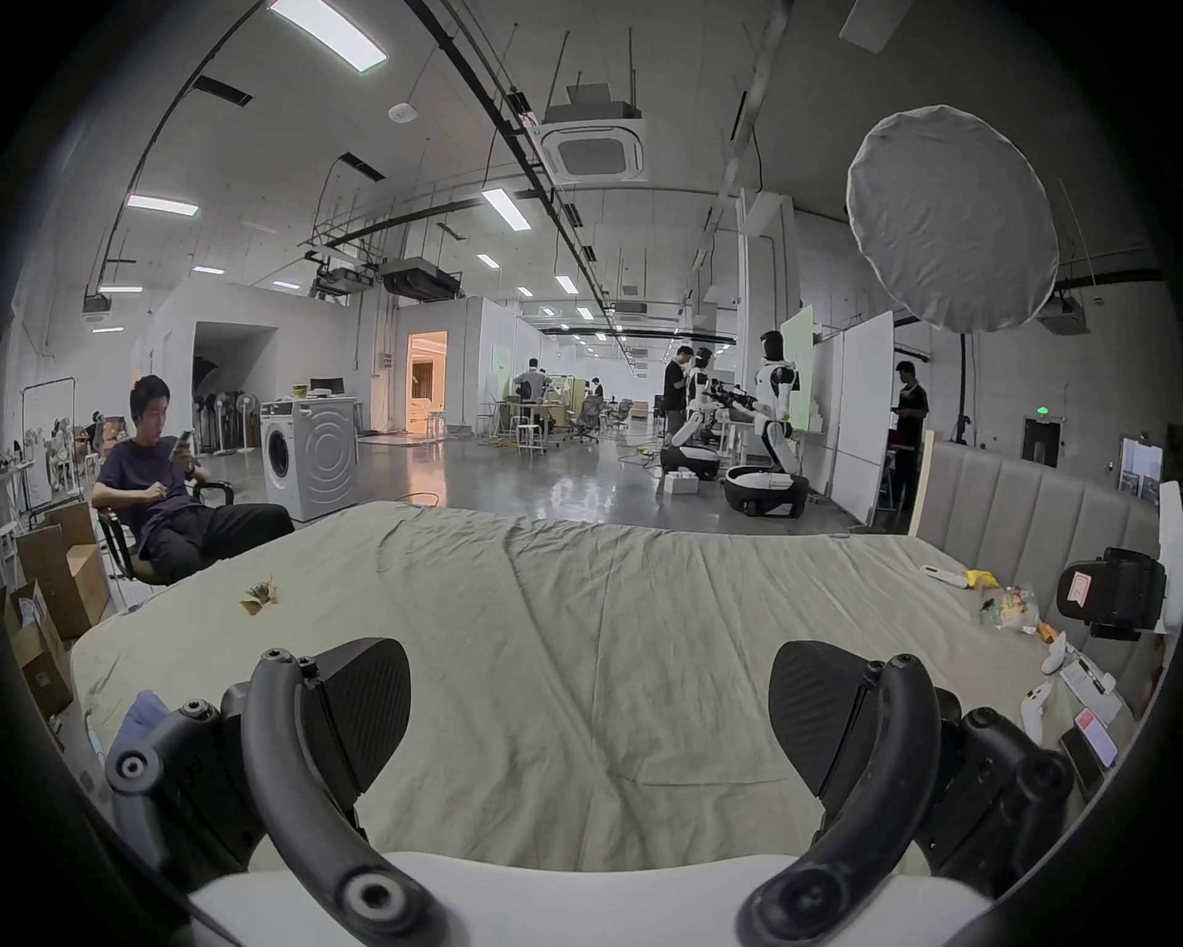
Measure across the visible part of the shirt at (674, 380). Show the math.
True size ≈ 66.7 cm
Edges: (674, 360), (674, 410)
Size in the image = 410 - 360 = 50 px
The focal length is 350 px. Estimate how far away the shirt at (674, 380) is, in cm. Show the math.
Distance = focal length * true size / size in the image = 350 * 66.7 / 50 = 466.9 cm
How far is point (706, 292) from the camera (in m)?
6.624
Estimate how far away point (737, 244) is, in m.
5.542
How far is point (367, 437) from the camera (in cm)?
616.1
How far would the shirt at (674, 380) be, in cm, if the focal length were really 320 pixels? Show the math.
Distance = focal length * true size / size in the image = 320 * 66.7 / 50 = 426.9 cm
